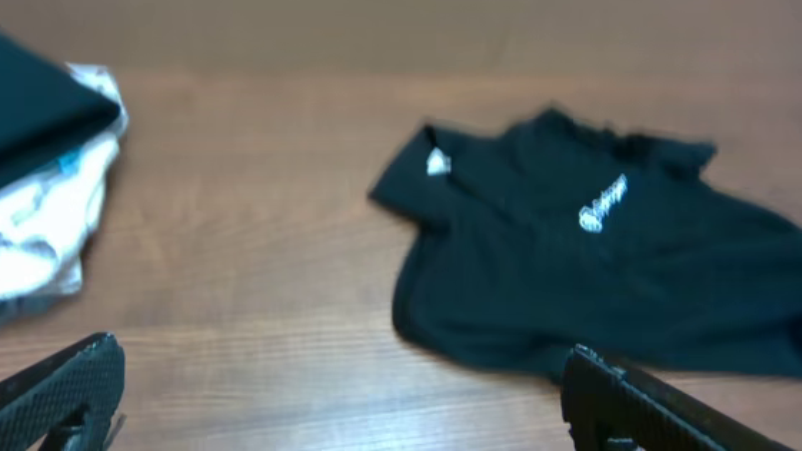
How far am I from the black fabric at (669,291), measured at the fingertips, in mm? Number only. 450
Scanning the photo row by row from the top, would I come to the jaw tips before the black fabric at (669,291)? no
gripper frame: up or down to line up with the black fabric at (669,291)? down
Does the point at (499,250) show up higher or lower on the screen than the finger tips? higher
